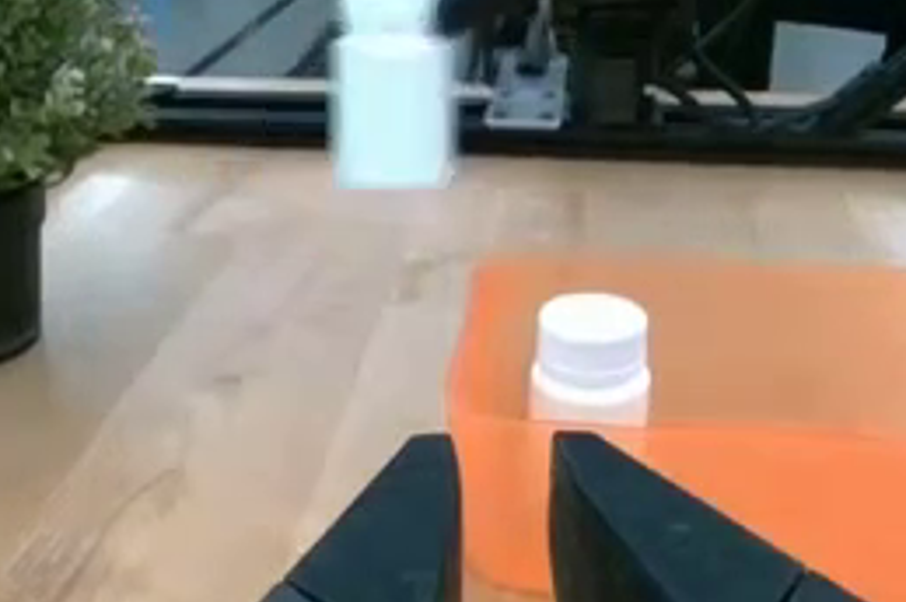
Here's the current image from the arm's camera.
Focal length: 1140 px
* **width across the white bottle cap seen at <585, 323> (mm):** 33
